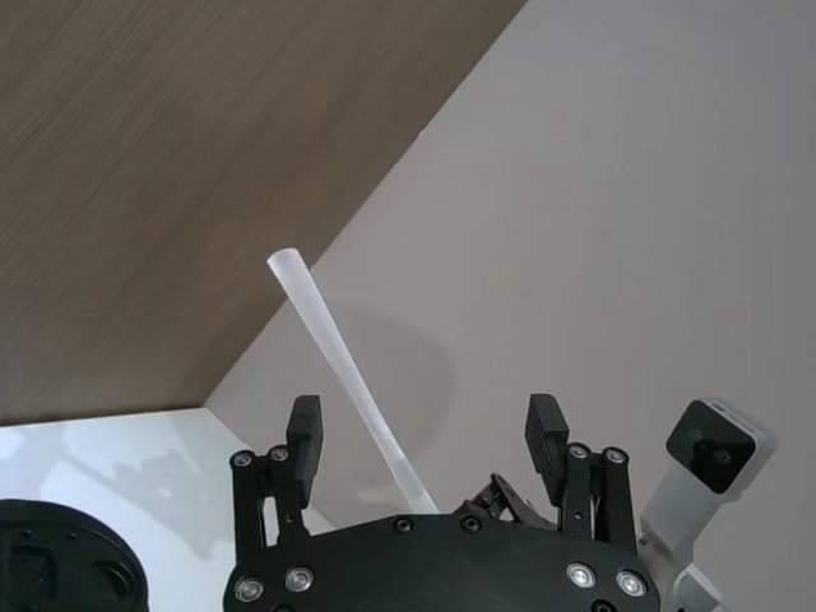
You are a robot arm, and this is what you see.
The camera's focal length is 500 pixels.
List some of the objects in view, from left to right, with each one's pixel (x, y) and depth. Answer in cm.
black round device: [54, 557], 18.7 cm
white camera: [715, 450], 27.4 cm

